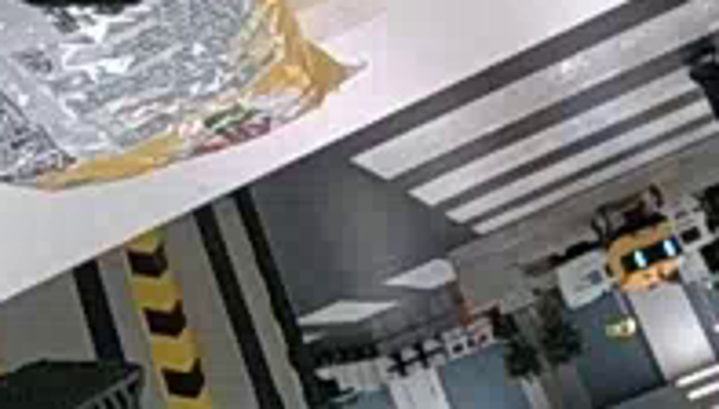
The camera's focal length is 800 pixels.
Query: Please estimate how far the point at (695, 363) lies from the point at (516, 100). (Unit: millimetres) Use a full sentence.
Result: The direct distance between the point at (695, 363) and the point at (516, 100) works out to 9631 mm.
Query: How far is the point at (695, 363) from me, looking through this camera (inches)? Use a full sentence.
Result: The distance between the lens and the point at (695, 363) is 451.3 in.
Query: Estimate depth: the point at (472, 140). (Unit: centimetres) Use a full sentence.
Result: From the viewpoint of this photo, the point at (472, 140) is 363.4 cm away.
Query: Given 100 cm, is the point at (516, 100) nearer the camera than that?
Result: nope
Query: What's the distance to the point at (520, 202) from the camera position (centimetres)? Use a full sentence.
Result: The z-distance from the camera to the point at (520, 202) is 555.3 cm.
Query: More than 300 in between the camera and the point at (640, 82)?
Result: nope
